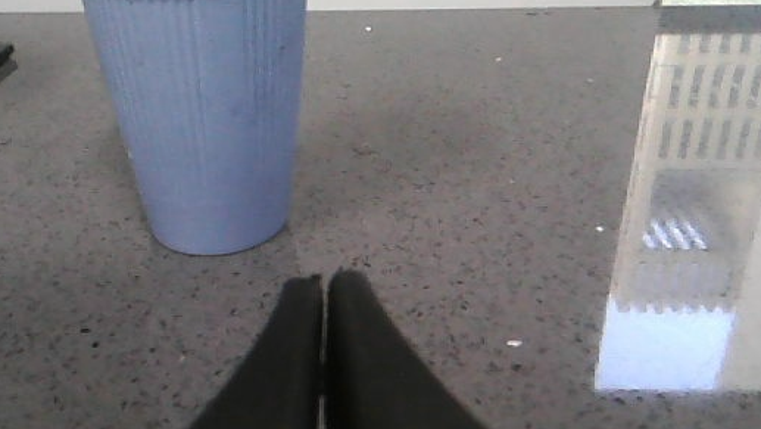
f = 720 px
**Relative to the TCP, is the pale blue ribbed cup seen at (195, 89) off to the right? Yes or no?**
No

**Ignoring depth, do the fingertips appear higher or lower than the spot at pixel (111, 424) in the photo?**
Higher

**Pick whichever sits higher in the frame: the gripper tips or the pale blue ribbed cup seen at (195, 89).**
The pale blue ribbed cup seen at (195, 89)

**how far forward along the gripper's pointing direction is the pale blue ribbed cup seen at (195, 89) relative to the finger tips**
12.6cm

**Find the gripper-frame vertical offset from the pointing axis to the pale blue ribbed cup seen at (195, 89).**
0.2cm up

